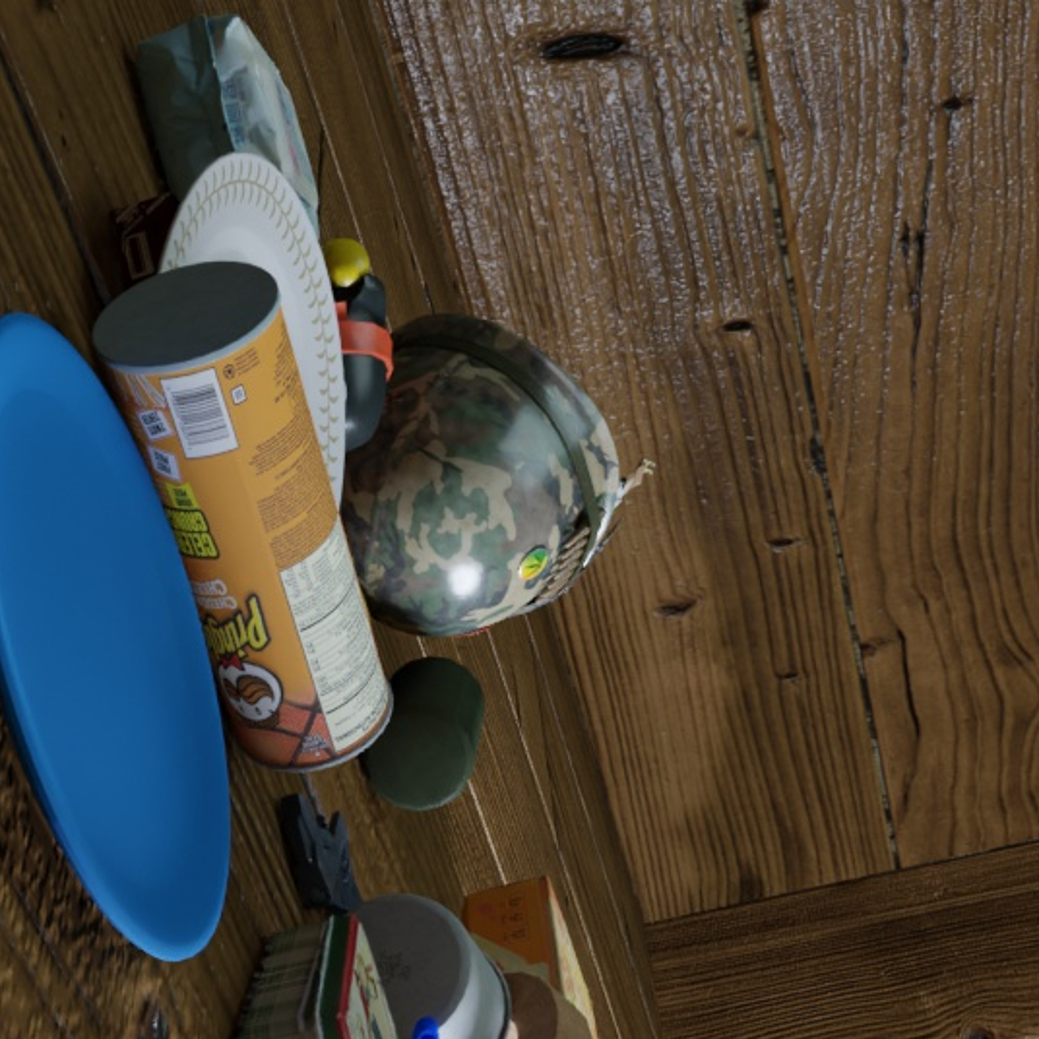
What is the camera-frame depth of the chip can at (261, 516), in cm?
75.0
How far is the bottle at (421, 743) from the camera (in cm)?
119.1
